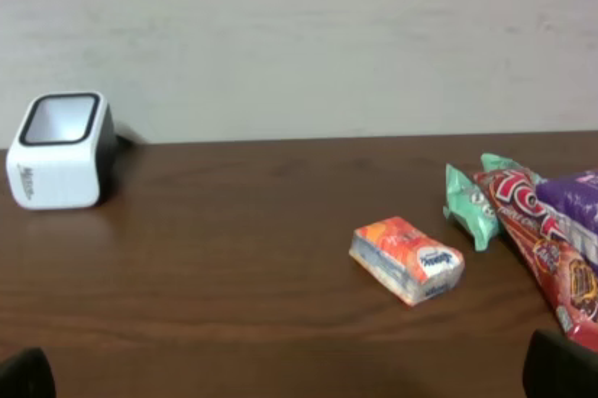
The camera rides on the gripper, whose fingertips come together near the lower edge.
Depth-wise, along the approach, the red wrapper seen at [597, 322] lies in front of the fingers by 18.1 centimetres.
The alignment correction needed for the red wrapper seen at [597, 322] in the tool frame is 21.2 centimetres to the right and 12.4 centimetres down.
